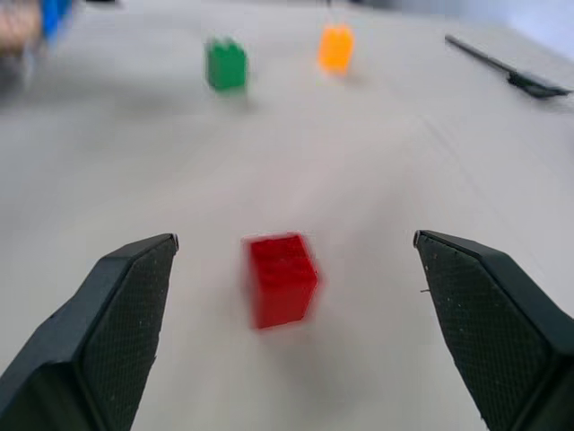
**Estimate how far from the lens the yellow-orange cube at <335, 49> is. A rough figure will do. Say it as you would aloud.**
forty-two centimetres

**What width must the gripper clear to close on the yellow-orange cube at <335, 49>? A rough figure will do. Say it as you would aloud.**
four centimetres

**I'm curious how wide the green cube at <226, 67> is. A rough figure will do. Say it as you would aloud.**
four centimetres

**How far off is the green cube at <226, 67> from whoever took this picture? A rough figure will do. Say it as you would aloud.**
thirty-four centimetres

